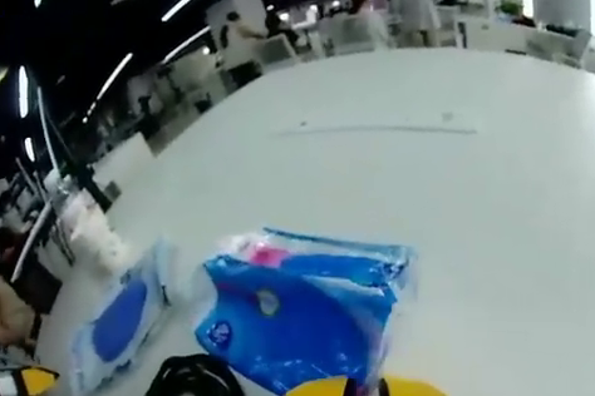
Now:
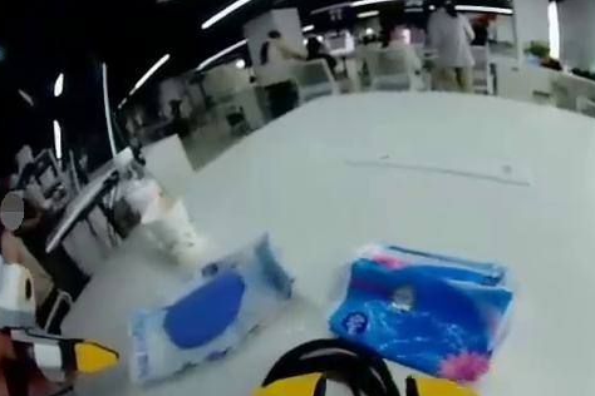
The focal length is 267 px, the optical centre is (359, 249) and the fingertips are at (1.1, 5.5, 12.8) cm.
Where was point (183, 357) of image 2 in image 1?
[103, 372]
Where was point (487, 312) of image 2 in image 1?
[364, 321]
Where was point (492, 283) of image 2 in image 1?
[385, 278]
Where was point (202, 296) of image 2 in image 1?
[117, 307]
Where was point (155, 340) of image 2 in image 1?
[87, 355]
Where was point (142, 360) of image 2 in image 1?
[79, 376]
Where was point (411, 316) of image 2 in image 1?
[277, 325]
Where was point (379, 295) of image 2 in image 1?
[245, 299]
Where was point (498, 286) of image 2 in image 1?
[385, 285]
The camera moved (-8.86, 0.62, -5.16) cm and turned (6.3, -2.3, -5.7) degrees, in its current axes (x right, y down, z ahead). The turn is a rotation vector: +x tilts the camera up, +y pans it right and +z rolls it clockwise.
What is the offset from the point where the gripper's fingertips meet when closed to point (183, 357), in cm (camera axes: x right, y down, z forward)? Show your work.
Same point in image 1: (103, 372)
Lens distortion: too large to triangulate
Depth by eye ≈ 19.6 cm
Right of the camera ≈ -16.6 cm
Down from the camera ≈ 10.2 cm
From the fingertips = (right, down, depth) - fingertips = (-16.6, 10.2, 19.6) - (1.1, 5.5, 12.8) = (-17.7, 4.7, 6.8) cm
Is that point where the fingertips would close? no
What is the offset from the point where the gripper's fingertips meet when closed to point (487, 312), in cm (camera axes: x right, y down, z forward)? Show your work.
Same point in image 1: (364, 321)
Lens distortion: too large to triangulate
Depth by eye ≈ 17.2 cm
Right of the camera ≈ 9.2 cm
Down from the camera ≈ 4.6 cm
From the fingertips = (right, down, depth) - fingertips = (9.2, 4.6, 17.2) - (1.1, 5.5, 12.8) = (8.1, -0.9, 4.4) cm
Is that point where the fingertips would close? no
